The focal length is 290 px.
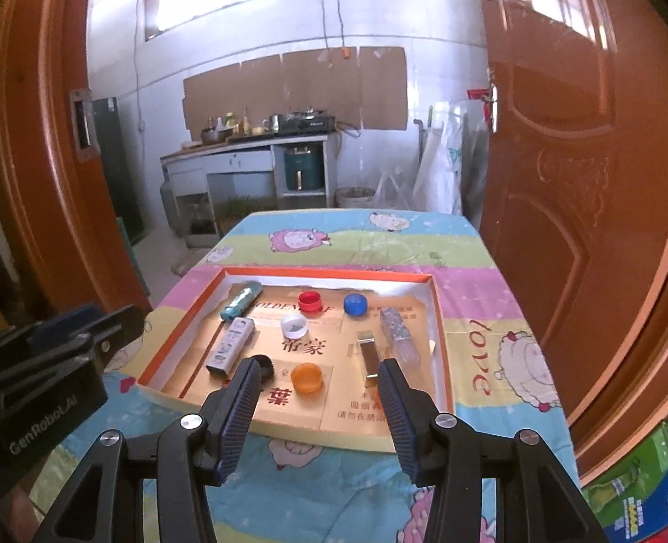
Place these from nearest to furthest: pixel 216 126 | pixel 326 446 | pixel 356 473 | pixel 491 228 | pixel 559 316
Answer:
1. pixel 356 473
2. pixel 326 446
3. pixel 559 316
4. pixel 491 228
5. pixel 216 126

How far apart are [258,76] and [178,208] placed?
1189mm

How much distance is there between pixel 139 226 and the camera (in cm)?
242.2

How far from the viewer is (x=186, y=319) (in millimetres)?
316

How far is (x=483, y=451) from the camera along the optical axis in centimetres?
6.4

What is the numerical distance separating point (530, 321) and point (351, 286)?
61.2 cm

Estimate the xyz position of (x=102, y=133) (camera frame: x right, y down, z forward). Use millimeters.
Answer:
(-2011, -1271, 1732)

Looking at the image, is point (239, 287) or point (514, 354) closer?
point (514, 354)

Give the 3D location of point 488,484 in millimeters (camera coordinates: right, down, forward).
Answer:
(128, 168, 161)

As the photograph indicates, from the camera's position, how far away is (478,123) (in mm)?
1633

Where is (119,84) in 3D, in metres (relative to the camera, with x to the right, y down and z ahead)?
(-2.055, -1.893, 1.803)

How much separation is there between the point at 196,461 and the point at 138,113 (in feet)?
10.06

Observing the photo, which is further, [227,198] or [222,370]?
[227,198]

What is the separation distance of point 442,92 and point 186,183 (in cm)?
194.5

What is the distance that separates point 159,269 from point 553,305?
221.1cm

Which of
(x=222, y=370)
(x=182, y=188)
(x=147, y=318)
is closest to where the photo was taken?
(x=222, y=370)

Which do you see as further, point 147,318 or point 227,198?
point 227,198

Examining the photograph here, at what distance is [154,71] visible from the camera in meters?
1.76

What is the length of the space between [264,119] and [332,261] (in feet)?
6.46

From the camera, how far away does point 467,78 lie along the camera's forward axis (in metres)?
1.61

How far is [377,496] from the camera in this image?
0.552 feet

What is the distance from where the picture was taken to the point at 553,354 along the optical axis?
534 mm

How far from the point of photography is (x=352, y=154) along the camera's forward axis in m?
1.99
